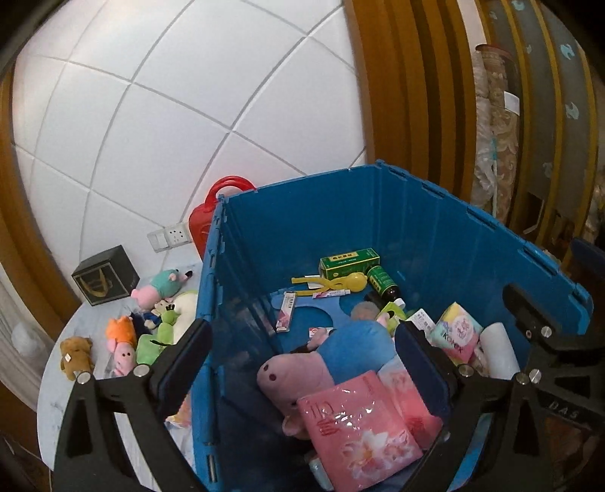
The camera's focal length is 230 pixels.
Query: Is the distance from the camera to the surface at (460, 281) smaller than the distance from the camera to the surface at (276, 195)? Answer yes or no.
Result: Yes.
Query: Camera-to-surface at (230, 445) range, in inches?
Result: Around 4.6 inches.
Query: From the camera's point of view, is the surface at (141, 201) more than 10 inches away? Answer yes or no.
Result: Yes.
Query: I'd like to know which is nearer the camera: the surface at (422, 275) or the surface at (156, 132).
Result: the surface at (422, 275)
